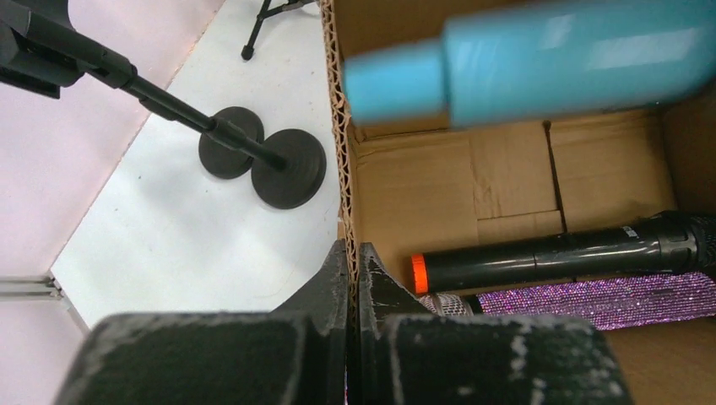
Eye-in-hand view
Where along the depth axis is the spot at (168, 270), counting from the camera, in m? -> 0.536 meters
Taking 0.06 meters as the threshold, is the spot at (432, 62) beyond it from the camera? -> yep
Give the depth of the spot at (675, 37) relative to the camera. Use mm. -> 103 millimeters
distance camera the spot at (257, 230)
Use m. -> 0.493 meters
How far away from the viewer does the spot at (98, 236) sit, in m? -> 0.607 meters
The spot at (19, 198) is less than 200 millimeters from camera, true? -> nope
